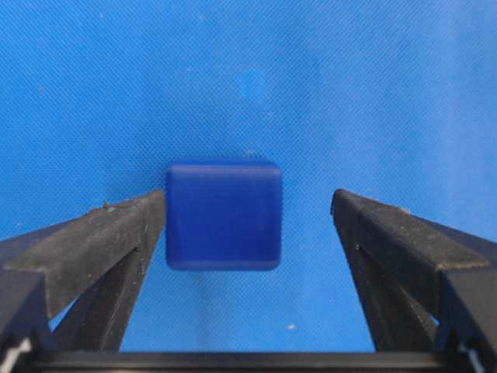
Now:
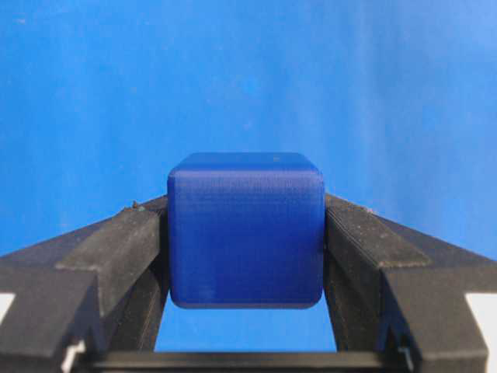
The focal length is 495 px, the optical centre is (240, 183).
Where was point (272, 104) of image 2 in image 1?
[294, 100]
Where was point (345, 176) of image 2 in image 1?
hidden
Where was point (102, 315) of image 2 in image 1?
on the gripper
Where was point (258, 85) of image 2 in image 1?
[269, 66]
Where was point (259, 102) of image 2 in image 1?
[270, 97]
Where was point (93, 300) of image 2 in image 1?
on the gripper
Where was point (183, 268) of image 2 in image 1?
moved
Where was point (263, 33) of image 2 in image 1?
out of view
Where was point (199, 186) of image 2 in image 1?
moved
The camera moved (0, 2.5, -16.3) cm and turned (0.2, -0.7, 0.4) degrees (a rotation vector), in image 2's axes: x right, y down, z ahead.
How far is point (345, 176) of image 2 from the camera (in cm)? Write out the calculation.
In image 1: hidden, so can't triangulate
Depth ≈ 37.0 cm
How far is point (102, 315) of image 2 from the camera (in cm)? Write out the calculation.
In image 1: it moves with the camera, so can't triangulate
Depth ≈ 10.3 cm
